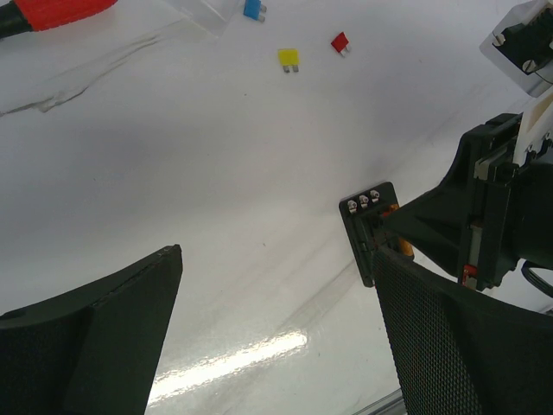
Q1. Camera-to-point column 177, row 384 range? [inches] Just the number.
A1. 9.2

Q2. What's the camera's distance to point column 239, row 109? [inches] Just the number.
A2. 10.7

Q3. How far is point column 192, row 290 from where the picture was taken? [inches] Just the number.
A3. 9.6

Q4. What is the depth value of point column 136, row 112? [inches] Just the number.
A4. 9.2

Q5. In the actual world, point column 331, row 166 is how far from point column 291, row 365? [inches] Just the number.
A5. 6.9

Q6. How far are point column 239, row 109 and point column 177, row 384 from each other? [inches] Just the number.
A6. 8.2

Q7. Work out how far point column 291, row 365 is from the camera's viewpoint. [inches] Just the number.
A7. 10.9

